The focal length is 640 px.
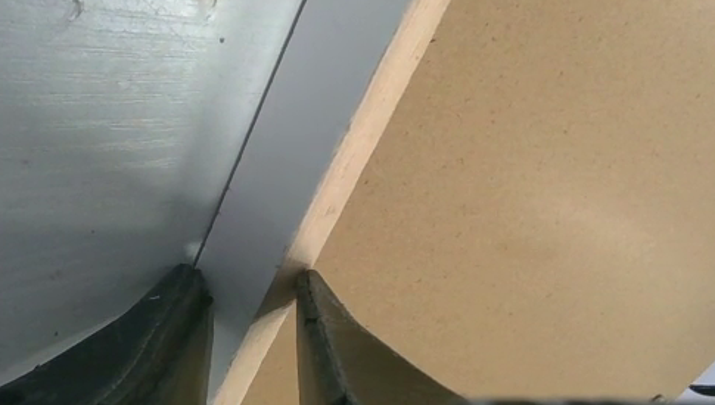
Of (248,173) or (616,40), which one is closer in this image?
(248,173)

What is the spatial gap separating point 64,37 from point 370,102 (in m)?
0.058

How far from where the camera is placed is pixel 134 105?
0.102m

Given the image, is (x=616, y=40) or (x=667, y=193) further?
(x=667, y=193)

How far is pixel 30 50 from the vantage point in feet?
0.266

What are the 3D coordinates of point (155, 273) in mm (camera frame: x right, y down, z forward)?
(-44, 15, 135)

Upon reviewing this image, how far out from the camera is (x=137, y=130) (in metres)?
0.106

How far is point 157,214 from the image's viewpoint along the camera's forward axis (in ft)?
0.405

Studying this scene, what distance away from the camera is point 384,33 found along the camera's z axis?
0.381ft

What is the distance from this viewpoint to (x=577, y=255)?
0.240 m

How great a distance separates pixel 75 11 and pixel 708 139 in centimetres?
22.6

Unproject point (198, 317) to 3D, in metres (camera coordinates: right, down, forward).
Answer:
(-0.033, 0.023, 0.127)

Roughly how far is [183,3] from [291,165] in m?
0.042

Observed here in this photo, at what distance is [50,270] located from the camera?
109 millimetres

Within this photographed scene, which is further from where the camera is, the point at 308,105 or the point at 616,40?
the point at 616,40

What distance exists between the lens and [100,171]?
0.344ft

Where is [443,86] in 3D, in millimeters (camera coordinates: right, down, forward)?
(20, -28, 157)

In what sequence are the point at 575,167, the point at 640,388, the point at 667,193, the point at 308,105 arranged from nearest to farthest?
the point at 308,105
the point at 575,167
the point at 667,193
the point at 640,388

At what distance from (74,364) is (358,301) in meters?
0.111

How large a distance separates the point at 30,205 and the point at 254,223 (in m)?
0.050

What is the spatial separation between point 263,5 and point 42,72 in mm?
42

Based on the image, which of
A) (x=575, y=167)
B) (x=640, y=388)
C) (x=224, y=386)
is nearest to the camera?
(x=224, y=386)

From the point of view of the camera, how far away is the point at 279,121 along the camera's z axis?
12.8cm
